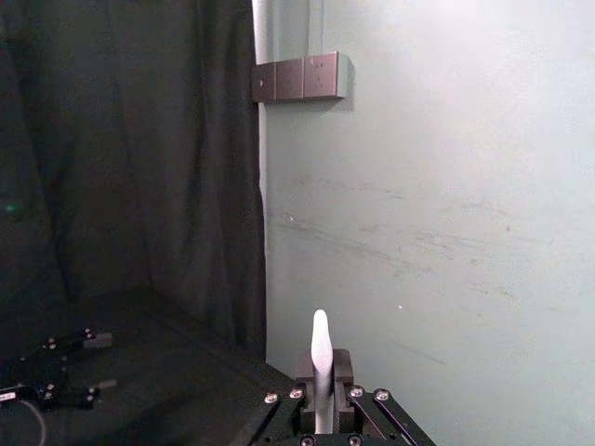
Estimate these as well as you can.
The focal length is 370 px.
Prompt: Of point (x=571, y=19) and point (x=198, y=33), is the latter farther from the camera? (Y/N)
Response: Y

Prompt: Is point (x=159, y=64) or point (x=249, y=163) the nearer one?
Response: point (x=159, y=64)

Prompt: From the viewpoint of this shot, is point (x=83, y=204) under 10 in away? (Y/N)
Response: N

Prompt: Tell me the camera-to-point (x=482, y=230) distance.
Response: 25.7 in

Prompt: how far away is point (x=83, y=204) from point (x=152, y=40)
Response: 15.8 in

